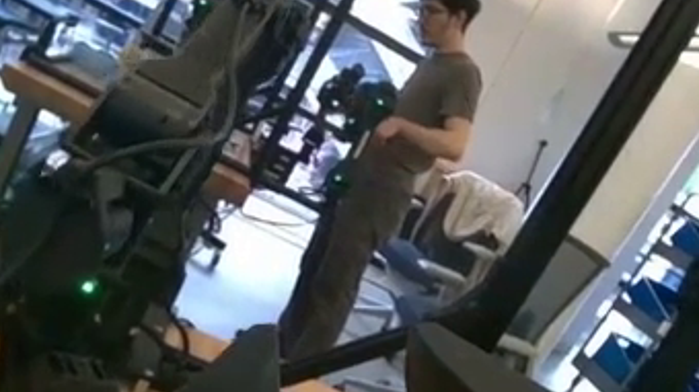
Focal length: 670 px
Input: Please report the distance between the lens and the point at (179, 85).
[A] 78.8 centimeters
[B] 47.3 centimeters
Output: [B] 47.3 centimeters
Input: Depth to the point at (336, 273), please.
[A] 55.9 centimeters
[B] 232.0 centimeters
[C] 27.5 centimeters
[D] 113.9 centimeters
Output: [B] 232.0 centimeters
Input: I want to know how far the point at (17, 294) is from the camera.
[A] 28.1 centimeters
[B] 19.6 centimeters
[C] 40.5 centimeters
Output: [C] 40.5 centimeters
Input: From this vantage point, how far off is the point at (210, 101)?
[A] 215.2 centimeters
[B] 48.0 centimeters
[C] 101.6 centimeters
Output: [B] 48.0 centimeters
Input: Depth-wise, the point at (31, 292) or the point at (595, 175): which comes first?
[A] the point at (31, 292)
[B] the point at (595, 175)
Output: [A] the point at (31, 292)
Input: how far away is the point at (31, 292) from the point at (336, 273)
[A] 30.6 centimeters
[B] 56.6 centimeters
[C] 104.6 centimeters
[D] 193.2 centimeters
Output: [D] 193.2 centimeters
